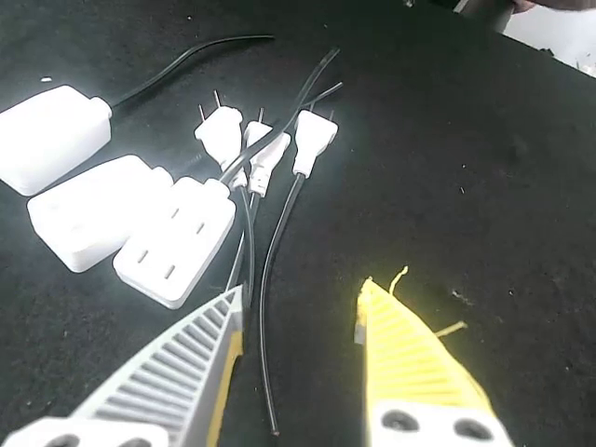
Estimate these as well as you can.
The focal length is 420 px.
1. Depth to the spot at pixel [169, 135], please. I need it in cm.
22.4
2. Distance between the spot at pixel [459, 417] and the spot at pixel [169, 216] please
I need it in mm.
133
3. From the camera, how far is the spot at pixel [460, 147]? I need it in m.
0.285
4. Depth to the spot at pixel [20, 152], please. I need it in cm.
17.4
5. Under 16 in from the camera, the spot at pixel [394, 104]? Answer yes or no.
yes
